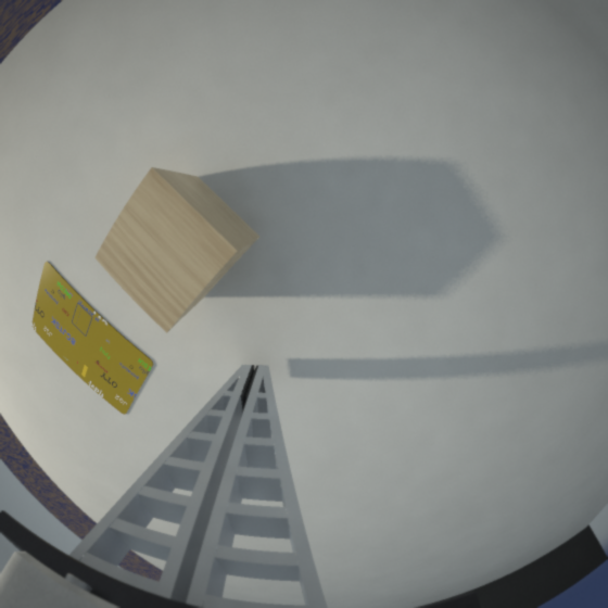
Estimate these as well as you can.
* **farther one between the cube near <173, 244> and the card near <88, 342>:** the card
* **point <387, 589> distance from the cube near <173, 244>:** 53.3 cm
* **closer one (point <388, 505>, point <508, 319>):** point <508, 319>
